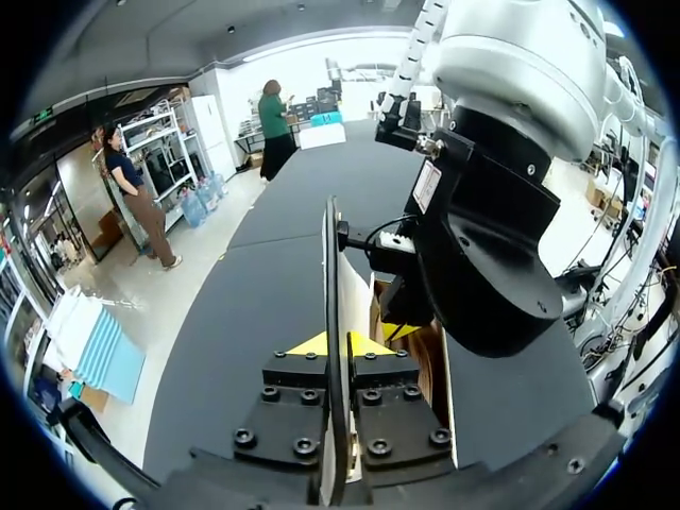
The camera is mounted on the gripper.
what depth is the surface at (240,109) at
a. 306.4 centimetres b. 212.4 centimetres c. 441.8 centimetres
c
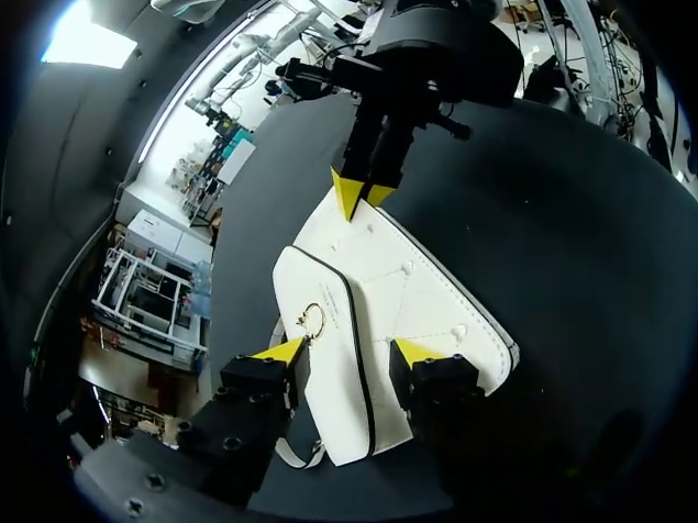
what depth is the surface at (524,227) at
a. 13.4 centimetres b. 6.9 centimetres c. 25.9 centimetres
a
